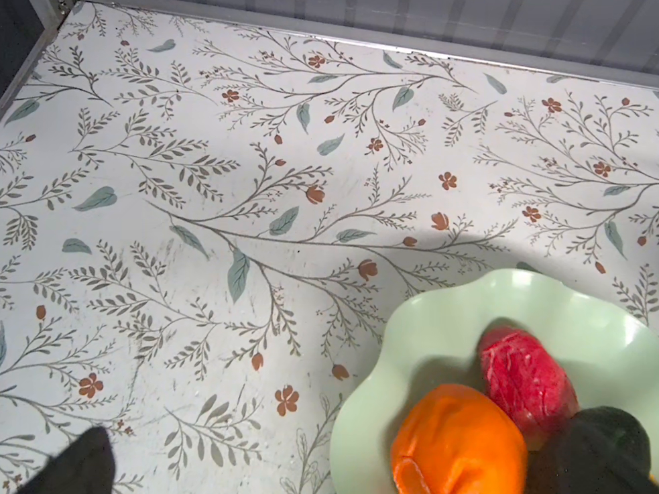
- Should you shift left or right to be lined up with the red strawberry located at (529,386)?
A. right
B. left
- A.
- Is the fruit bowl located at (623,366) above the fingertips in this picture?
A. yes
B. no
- A.
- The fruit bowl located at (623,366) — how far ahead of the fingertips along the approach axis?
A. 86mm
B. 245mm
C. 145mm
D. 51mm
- C.
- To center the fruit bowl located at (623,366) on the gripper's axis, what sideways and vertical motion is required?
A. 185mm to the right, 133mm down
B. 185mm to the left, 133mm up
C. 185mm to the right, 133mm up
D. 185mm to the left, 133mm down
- A.
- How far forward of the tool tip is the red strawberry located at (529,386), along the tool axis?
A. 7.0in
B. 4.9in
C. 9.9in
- B.
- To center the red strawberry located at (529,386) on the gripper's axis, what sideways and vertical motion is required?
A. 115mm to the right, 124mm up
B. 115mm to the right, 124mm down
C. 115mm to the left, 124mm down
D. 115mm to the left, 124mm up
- B.
